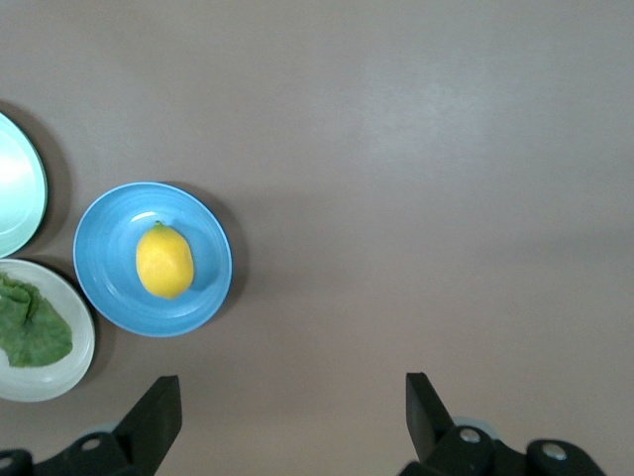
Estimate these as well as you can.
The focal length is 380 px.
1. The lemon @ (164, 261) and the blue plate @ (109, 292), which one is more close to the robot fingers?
the lemon
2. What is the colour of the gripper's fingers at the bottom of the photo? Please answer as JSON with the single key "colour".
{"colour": "black"}
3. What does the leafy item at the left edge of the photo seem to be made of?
Leafy vegetable matter, or an imitation of it
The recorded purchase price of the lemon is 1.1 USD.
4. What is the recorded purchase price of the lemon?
The recorded purchase price of the lemon is 1.1 USD.
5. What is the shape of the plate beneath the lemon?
The plate beneath the lemon is round.
